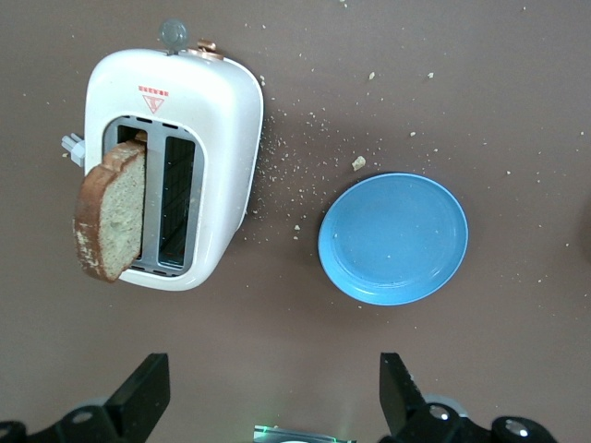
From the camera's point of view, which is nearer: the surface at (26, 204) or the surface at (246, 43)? The surface at (246, 43)
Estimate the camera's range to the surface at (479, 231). 49.2 cm
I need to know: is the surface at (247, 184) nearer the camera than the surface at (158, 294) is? Yep
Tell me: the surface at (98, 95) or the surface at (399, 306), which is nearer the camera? The surface at (98, 95)
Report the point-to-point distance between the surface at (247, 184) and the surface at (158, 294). 25.9 cm
